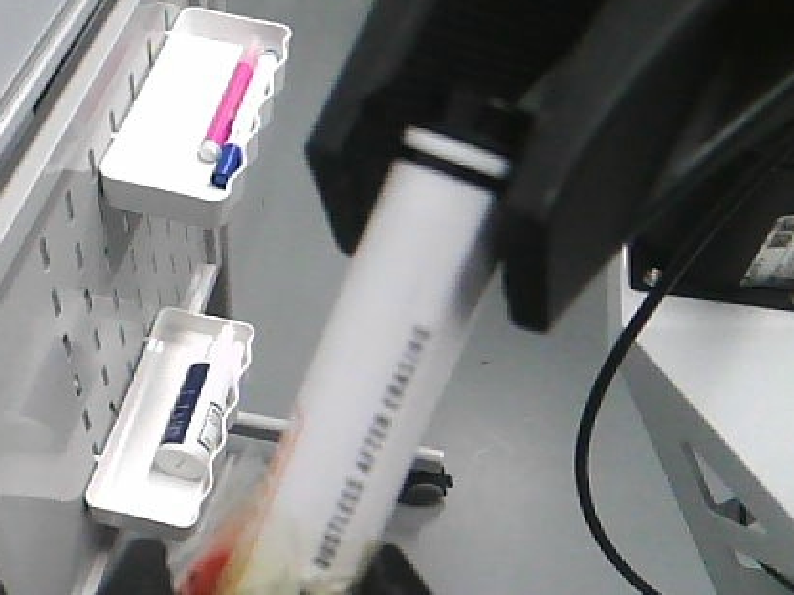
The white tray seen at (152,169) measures 9 centimeters across.
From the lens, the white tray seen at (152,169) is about 62 centimeters away.
